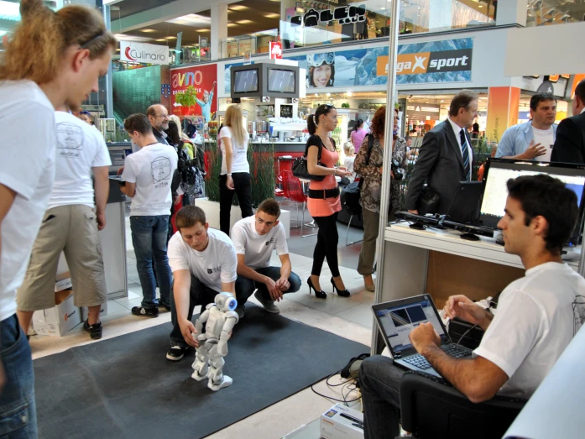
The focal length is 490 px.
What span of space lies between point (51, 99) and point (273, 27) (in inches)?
830

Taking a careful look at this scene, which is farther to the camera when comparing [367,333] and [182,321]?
[367,333]

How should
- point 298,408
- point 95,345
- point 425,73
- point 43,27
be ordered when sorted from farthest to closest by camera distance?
point 425,73 > point 95,345 > point 298,408 > point 43,27

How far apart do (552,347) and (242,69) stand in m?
8.45

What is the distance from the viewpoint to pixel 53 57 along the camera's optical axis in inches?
40.5

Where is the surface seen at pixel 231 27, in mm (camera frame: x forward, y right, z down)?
(20580, -2574, -8064)

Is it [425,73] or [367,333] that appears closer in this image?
[367,333]

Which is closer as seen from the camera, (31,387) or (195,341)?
(31,387)

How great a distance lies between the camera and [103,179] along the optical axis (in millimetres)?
3368

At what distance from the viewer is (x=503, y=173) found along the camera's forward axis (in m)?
2.43

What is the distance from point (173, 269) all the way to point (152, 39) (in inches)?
892

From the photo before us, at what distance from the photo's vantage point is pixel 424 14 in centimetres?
1089

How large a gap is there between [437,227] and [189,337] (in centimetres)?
151

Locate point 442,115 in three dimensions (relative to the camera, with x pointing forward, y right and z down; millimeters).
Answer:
(12551, 3811, -2641)

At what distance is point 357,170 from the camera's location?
4.45 metres

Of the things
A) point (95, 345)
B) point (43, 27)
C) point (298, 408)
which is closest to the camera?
point (43, 27)

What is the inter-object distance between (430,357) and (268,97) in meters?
8.06

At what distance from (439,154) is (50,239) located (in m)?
2.60

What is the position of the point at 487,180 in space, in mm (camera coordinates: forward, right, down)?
(2482, 975, -193)

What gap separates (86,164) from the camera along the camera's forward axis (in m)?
3.15

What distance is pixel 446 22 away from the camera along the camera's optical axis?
10541mm

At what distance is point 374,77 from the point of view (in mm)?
12095

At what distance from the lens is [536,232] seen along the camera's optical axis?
4.91ft
